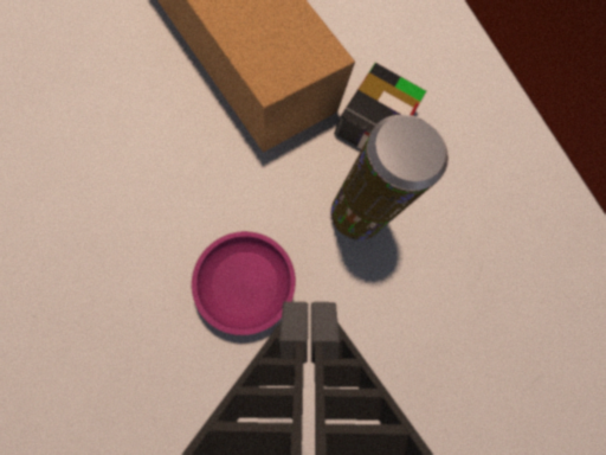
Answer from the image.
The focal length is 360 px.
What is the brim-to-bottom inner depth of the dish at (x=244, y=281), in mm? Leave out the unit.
19
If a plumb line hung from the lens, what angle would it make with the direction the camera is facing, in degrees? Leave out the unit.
17
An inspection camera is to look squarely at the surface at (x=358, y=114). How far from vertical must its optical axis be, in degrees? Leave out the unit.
0
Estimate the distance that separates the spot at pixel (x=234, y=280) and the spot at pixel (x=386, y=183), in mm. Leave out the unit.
165
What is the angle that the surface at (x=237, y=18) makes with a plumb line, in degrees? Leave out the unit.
90
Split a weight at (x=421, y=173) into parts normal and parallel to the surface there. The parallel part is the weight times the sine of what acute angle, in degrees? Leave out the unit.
1
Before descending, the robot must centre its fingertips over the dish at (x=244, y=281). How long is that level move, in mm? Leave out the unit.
47
